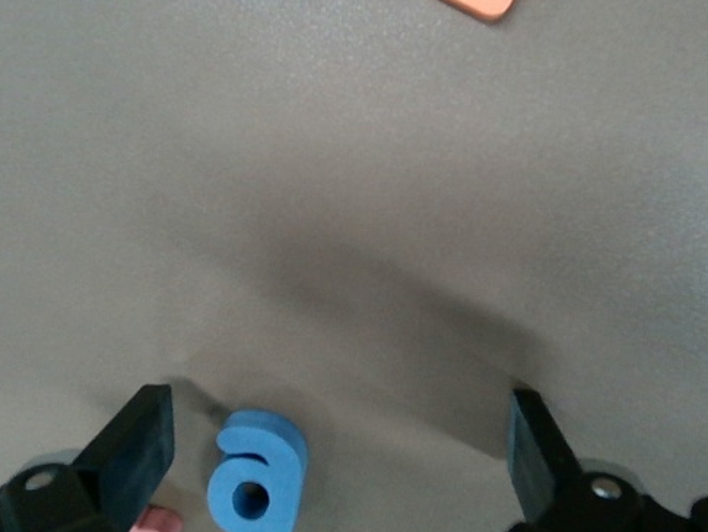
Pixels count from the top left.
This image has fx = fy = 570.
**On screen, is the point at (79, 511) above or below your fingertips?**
below

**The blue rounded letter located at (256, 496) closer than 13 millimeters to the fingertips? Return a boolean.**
false

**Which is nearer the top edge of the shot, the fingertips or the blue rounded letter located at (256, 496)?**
the fingertips

